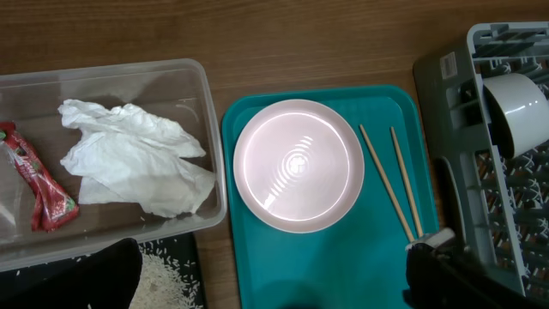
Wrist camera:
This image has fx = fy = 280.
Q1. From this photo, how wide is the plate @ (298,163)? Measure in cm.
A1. 18.7 cm

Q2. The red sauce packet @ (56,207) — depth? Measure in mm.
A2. 333 mm

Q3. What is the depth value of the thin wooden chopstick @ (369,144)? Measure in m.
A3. 0.428 m

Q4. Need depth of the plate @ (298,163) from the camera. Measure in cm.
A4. 40.4 cm

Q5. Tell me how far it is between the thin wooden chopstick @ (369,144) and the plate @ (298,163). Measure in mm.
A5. 118 mm

